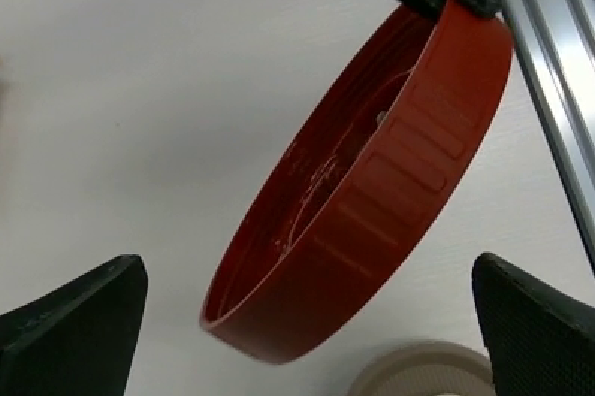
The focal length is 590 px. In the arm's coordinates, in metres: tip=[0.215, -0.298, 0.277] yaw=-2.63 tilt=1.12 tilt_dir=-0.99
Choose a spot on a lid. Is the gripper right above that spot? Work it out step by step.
Lid: pixel (370, 187)
Where the gripper would land: (304, 270)
Offset right in the image: about 0.019 m
Offset up in the image: about 0.010 m
Image right, in the arm's axes = (cos(yaw), sin(yaw)) = (cos(-2.63), sin(-2.63)) = (-0.872, -0.490)
Image up, in the arm's axes = (-sin(yaw), cos(yaw)) = (0.490, -0.872)
Move = offset right * image right + offset up * image up = 0.019 * (-0.872, -0.490) + 0.010 * (0.490, -0.872) = (-0.012, -0.018) m
Target = tip + move = (0.215, -0.298) + (-0.012, -0.018) = (0.203, -0.316) m
Length of the move = sqrt((-0.012)^2 + (-0.018)^2) = 0.022 m
Lined up (within 0.02 m)? 0.022 >= 0.02, so no
